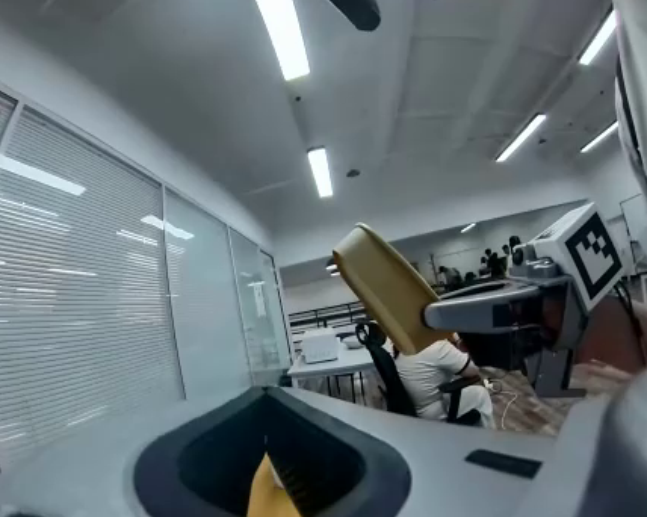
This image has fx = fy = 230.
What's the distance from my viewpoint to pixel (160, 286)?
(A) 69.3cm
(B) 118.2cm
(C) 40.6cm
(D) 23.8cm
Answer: (B)
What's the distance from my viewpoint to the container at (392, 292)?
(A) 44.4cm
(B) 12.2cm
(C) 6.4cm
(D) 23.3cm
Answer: (D)
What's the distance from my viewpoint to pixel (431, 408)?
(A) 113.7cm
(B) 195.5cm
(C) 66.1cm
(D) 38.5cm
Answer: (A)
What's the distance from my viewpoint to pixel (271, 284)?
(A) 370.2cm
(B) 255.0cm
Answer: (A)
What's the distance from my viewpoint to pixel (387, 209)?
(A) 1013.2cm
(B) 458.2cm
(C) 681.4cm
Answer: (B)
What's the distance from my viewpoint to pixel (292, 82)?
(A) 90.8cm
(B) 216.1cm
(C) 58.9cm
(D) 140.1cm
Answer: (B)
